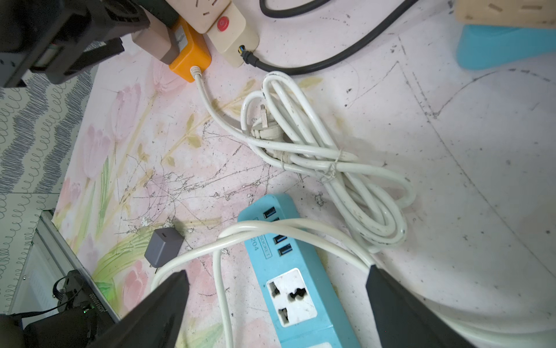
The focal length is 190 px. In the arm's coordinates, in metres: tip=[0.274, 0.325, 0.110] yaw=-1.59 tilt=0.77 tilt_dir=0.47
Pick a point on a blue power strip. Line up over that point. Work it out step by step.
Blue power strip: at (292, 296)
Going straight down, the gripper lands at: (313, 252)
Error right in the image ~ -0.017 m
Error up in the image ~ -0.032 m
Image right, in the arm's axes = (cos(yaw), sin(yaw)) = (cos(-1.59), sin(-1.59)) = (-0.019, -1.000)
Image up, in the arm's axes = (-sin(yaw), cos(yaw)) = (1.000, -0.019)
Move = error right * image right + error up * image up = -0.017 * (-0.019, -1.000) + (-0.032) * (1.000, -0.019) = (-0.032, 0.018) m
Target = tip + move = (0.274, 0.325) + (-0.032, 0.018) = (0.242, 0.343) m
Length of the move = sqrt((-0.032)**2 + 0.018**2) = 0.037 m
Lined up before the move (within 0.02 m)? 0.037 >= 0.02, so no
